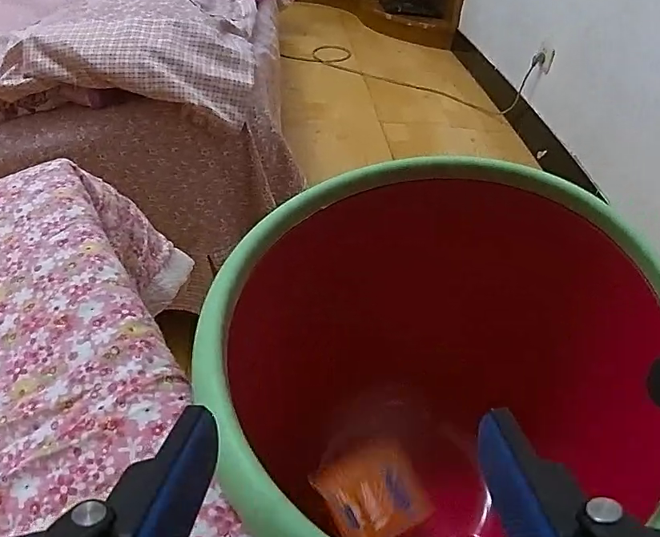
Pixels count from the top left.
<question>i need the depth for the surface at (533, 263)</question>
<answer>It's roughly 29.6 centimeters from the lens.</answer>
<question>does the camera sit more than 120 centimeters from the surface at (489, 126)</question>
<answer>yes</answer>
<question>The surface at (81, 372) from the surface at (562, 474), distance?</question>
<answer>I get 18.8 centimeters.</answer>
